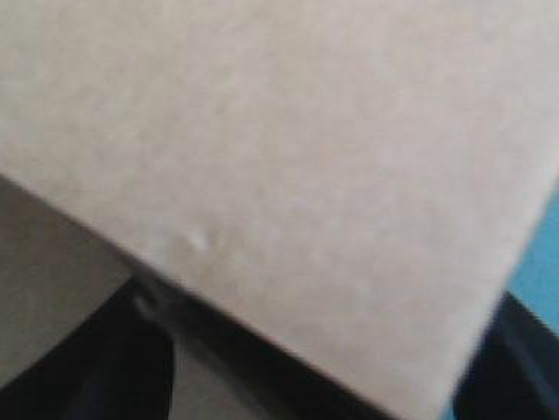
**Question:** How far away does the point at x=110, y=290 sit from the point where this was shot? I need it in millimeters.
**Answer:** The camera is 267 millimeters from the point at x=110, y=290.

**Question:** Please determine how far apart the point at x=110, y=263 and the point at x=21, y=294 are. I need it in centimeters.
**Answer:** Somewhere around 3 centimeters.

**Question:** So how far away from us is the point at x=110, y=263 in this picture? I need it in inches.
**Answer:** 11 inches.

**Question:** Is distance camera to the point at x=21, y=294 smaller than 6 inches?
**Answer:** No

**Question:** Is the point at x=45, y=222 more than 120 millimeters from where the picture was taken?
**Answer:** Yes

